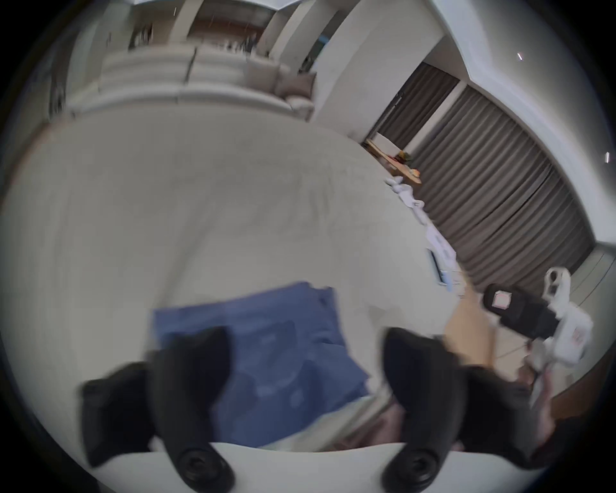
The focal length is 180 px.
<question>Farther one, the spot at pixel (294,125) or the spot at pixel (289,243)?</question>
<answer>the spot at pixel (294,125)</answer>
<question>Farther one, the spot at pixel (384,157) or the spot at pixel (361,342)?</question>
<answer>the spot at pixel (384,157)</answer>
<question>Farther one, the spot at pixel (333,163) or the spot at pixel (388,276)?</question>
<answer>the spot at pixel (333,163)</answer>
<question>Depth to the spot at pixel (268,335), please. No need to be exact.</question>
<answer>22 centimetres</answer>
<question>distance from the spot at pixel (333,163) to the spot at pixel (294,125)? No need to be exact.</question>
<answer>35 centimetres</answer>
